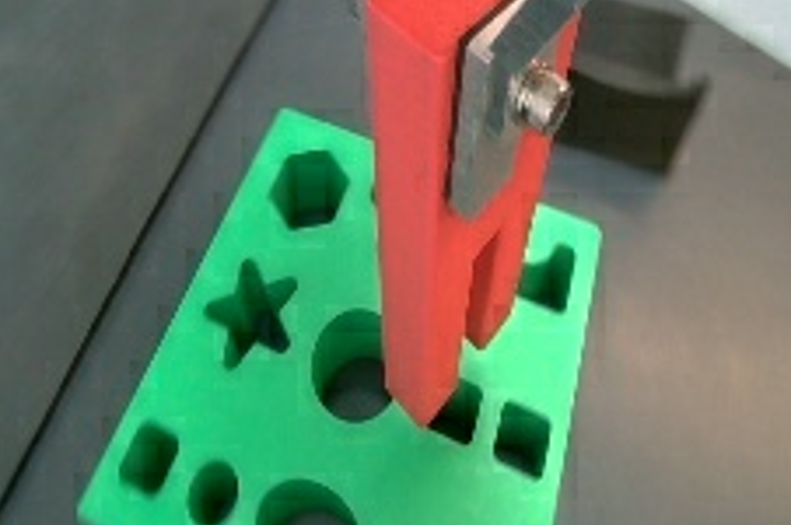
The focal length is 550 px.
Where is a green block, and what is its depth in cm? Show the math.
Position in the image: (232, 442)
Opposite edges: (165, 340), (558, 488)
Size in pixels = √((558 − 165)² + (488 − 340)²) = 420 px
True size ≈ 22.7 cm
Depth = focal length × true size / size in pixels = 550 × 22.7 / 420 = 29.7 cm
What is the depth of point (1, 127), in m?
0.341
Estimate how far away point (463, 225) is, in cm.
16.3
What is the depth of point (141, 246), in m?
0.405
